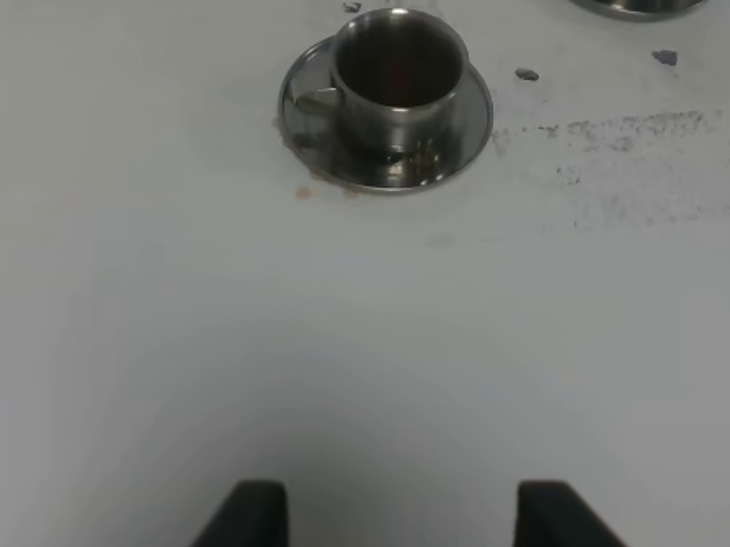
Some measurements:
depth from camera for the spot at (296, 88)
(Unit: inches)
17.5 inches
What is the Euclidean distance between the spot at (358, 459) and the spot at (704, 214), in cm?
18.9 centimeters
